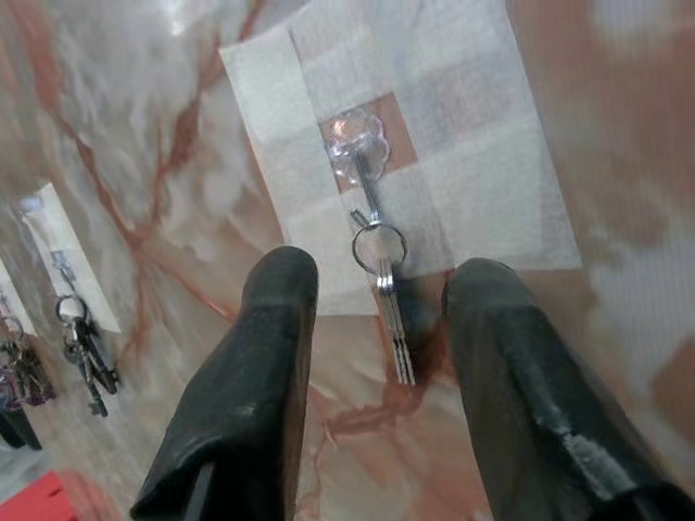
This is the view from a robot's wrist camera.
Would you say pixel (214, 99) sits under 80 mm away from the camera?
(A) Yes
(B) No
B
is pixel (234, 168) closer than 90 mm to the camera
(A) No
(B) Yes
A
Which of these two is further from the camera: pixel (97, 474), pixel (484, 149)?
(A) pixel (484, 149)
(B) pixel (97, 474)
B
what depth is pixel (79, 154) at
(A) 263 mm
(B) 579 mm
A
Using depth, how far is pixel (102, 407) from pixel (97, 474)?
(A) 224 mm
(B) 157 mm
A
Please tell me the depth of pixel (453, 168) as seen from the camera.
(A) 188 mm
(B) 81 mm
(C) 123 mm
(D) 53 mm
C
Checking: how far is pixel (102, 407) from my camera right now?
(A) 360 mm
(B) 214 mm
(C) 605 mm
A
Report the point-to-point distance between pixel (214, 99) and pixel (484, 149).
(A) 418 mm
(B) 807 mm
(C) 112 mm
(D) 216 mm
C
